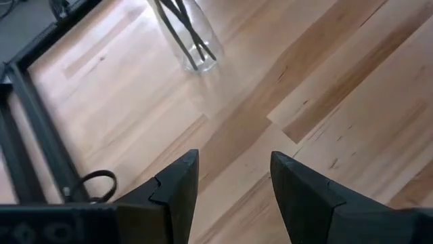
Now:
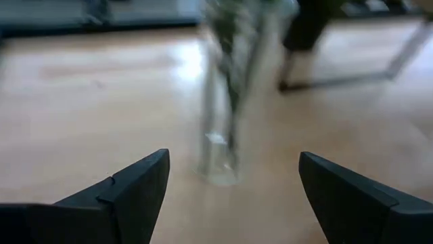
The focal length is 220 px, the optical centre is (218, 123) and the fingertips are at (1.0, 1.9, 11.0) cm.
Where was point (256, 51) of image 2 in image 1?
out of view
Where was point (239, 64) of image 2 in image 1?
out of view
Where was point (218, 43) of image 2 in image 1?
out of view
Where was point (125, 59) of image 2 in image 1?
[105, 30]
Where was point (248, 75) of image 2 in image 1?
out of view
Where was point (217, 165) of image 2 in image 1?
[200, 60]
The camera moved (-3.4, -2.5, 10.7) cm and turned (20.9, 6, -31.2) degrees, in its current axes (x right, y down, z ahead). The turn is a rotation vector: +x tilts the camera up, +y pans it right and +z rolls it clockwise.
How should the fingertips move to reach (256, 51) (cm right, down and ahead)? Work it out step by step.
In image 1: out of view, so can't triangulate
Depth by eye ≈ 11.6 cm
Right of the camera = (x - centre x) × depth / focal length = (256 - 218) × 11.6 / 220 = 2.0 cm
Down from the camera = (y - centre y) × depth / focal length = (51 - 123) × 11.6 / 220 = -3.8 cm
From the fingertips = (right, down, depth) - fingertips = (2.0, -3.8, 11.6) - (1.0, 1.9, 11.0) = (1.0, -5.7, 0.6) cm
Would closing now pinch that exact spot? no
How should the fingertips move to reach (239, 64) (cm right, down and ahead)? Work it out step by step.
In image 1: out of view, so can't triangulate
Depth by eye ≈ 11.8 cm
Right of the camera = (x - centre x) × depth / focal length = (239 - 218) × 11.8 / 220 = 1.1 cm
Down from the camera = (y - centre y) × depth / focal length = (64 - 123) × 11.8 / 220 = -3.2 cm
From the fingertips = (right, down, depth) - fingertips = (1.1, -3.2, 11.8) - (1.0, 1.9, 11.0) = (0.1, -5.1, 0.8) cm
Would closing now pinch that exact spot? no
